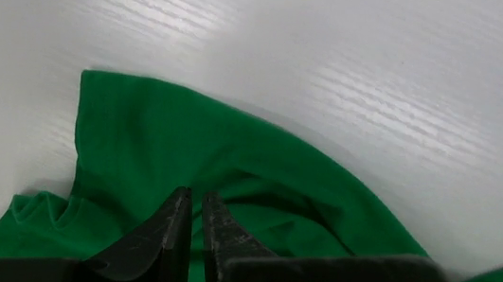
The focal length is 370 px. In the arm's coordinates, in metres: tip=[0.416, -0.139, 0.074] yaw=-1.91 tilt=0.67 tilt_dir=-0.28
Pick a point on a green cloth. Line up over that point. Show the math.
Green cloth: at (152, 136)
Going straight down, the gripper lands at: (203, 166)
Error right in the image ~ -0.028 m
Error up in the image ~ 0.016 m
Image right, in the arm's axes = (cos(yaw), sin(yaw)) = (cos(-1.91), sin(-1.91)) = (-0.333, -0.943)
Image up, in the arm's axes = (-sin(yaw), cos(yaw)) = (0.943, -0.333)
Move = error right * image right + error up * image up = -0.028 * (-0.333, -0.943) + 0.016 * (0.943, -0.333) = (0.024, 0.021) m
Target = tip + move = (0.416, -0.139) + (0.024, 0.021) = (0.440, -0.118) m
Length of the move = sqrt(0.024**2 + 0.021**2) = 0.032 m
Lined up to begin with (within 0.02 m)? 0.032 >= 0.02, so no
